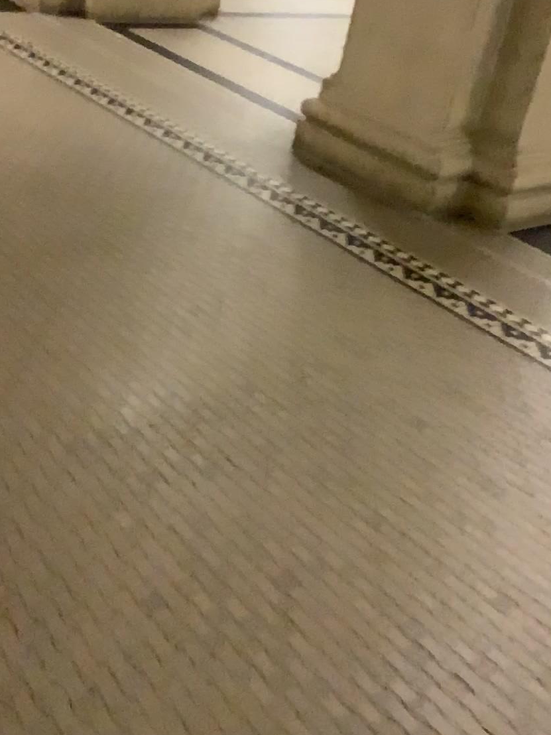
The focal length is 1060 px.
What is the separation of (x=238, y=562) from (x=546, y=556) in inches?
24.6

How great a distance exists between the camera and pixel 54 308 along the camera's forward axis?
2.56m

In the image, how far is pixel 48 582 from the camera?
177 centimetres

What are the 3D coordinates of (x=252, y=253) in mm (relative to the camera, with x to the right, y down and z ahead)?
(-67, -337, 3118)

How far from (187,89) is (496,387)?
2.44 m

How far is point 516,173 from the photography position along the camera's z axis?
12.3ft

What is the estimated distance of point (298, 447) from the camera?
2277 mm

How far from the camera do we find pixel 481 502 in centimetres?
223

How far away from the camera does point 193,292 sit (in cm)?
280

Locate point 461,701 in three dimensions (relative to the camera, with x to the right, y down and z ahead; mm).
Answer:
(293, 523, 1740)

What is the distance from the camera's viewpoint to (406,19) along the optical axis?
3.64 m

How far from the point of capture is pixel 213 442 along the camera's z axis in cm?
223

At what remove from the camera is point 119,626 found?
67.7 inches

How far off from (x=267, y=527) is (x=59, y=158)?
1.90m

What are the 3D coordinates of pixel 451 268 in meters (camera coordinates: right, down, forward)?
(0.55, -0.31, 3.31)

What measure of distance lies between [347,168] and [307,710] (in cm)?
255
